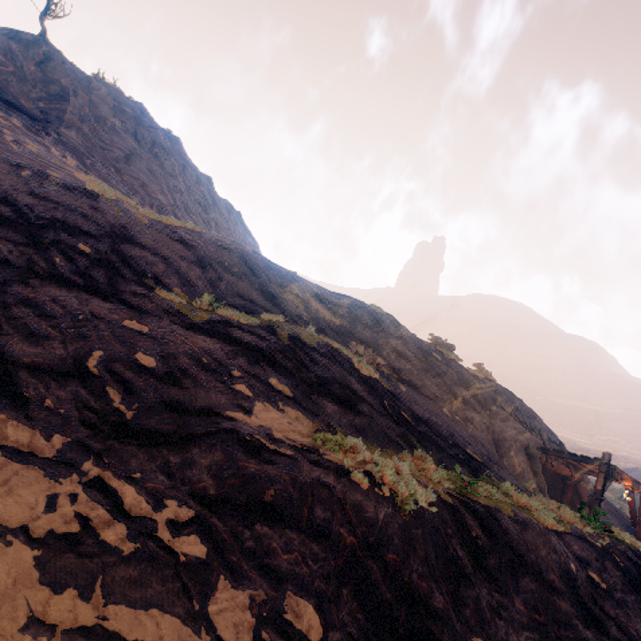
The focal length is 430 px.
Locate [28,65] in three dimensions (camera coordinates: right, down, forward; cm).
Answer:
(-1829, -1595, 2598)

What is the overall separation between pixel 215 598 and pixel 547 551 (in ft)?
21.3

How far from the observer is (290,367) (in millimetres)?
9250

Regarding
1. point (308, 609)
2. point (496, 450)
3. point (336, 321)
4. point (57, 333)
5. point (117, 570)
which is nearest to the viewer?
point (117, 570)

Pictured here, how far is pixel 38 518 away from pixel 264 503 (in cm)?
236

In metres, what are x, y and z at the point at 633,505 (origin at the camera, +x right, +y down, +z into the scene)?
(12.18, 7.32, 17.79)

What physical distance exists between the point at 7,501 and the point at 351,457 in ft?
14.1

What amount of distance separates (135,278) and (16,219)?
3.17m

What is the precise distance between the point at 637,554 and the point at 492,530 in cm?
502

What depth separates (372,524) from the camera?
539cm

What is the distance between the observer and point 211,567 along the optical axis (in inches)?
164

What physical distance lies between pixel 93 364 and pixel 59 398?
1004 millimetres

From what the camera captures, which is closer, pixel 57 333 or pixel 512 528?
pixel 57 333

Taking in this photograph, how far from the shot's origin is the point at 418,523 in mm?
6010

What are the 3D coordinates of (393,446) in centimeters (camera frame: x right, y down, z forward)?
(149, 267, 909)

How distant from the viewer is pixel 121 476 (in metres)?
4.75

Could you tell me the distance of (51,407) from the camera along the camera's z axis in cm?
537

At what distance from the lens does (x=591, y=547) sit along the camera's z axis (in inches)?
349

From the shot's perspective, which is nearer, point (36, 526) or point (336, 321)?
point (36, 526)

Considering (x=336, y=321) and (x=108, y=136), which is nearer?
(x=336, y=321)

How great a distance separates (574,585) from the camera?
7653 mm

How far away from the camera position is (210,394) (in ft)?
23.0

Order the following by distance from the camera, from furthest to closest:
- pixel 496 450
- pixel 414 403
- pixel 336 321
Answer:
1. pixel 496 450
2. pixel 336 321
3. pixel 414 403
